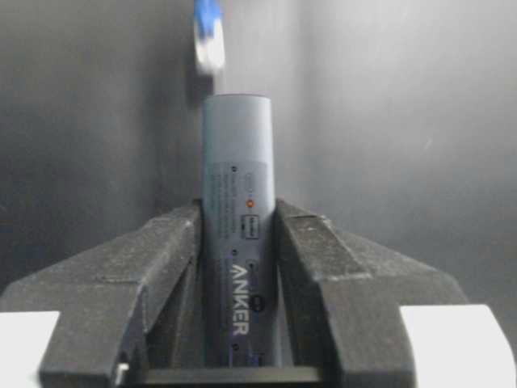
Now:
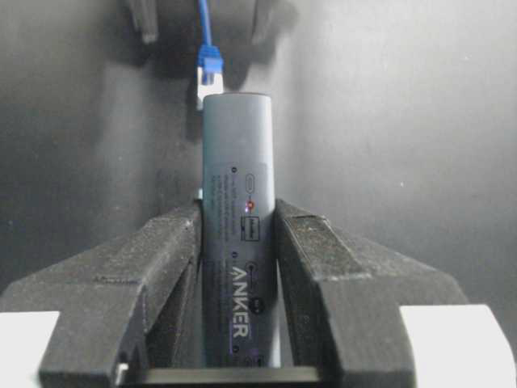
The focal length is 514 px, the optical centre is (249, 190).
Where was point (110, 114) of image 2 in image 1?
[104, 86]
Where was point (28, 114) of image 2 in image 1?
[16, 91]
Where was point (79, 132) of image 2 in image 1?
[71, 107]
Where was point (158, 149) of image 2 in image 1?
[158, 122]
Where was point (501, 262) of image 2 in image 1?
out of view
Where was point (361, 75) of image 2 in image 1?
[377, 27]
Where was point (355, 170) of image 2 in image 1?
[375, 132]
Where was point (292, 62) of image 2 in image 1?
[300, 17]
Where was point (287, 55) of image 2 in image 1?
[295, 10]
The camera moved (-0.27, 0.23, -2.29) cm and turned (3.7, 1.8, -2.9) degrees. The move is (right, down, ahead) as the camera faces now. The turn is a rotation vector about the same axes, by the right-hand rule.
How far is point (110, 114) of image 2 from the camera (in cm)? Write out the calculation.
Same point in image 1: (104, 86)
Lens distortion: small
Corrected for the turn = (104, 86) rotated by (-3.7, -1.8, 2.9) degrees = (93, 112)
Parallax in x = 93 - 110 = -17 px
Pixels from centre = 93 - 249 = -156 px
Depth = (focal length * move right - pixels from centre * move ahead) / parallax = (514 * (-0.27) - (-156) * (-2.29)) / (-17) = (-138.78 - 357.24) / (-17) = -496.02 / (-17) = 29.2 cm
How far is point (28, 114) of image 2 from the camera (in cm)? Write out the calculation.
Same point in image 1: (16, 91)
Lens distortion: small
Corrected for the turn = (16, 91) rotated by (-3.7, -1.8, 2.9) degrees = (3, 112)
Parallax in x = 3 - 28 = -25 px
Pixels from centre = 3 - 249 = -246 px
Depth = (focal length * move right - pixels from centre * move ahead) / parallax = (514 * (-0.27) - (-246) * (-2.29)) / (-25) = (-138.78 - 563.34) / (-25) = -702.12 / (-25) = 28.1 cm
